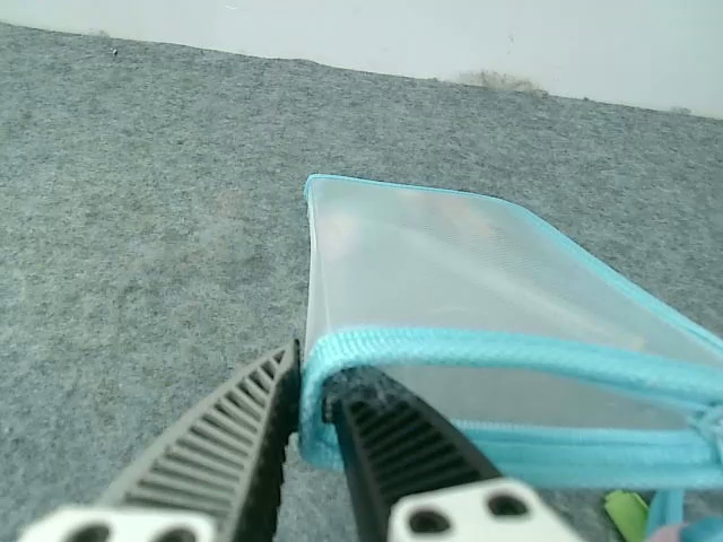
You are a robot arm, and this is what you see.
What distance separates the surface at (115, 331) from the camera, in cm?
26 centimeters
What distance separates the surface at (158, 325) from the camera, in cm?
26 centimeters
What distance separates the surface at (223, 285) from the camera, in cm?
28 centimeters
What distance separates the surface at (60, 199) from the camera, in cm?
32 centimeters
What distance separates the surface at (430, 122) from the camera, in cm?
42 centimeters
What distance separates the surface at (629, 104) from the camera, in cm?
47 centimeters
